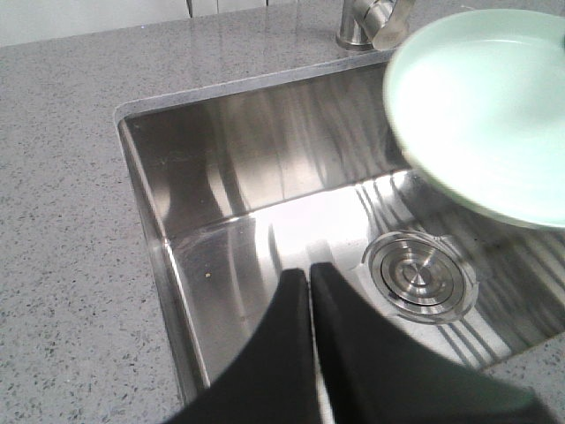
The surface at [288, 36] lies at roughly 0.54 m from the camera.
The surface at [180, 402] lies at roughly 0.23 m from the camera.
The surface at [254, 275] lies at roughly 0.54 m from the camera.
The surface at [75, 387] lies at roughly 0.24 m from the camera.
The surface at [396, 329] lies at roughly 0.08 m from the camera.
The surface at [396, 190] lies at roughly 0.63 m from the camera.
